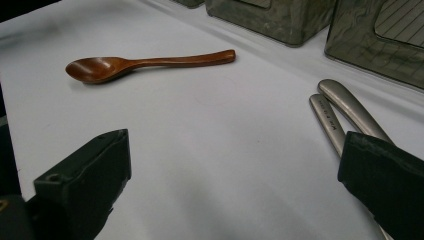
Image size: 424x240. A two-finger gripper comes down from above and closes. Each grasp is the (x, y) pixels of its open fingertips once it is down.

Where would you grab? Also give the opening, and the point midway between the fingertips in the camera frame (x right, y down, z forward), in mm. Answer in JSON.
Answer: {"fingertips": [[121, 87], [132, 56]], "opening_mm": 55, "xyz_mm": [-92, -53, 236]}

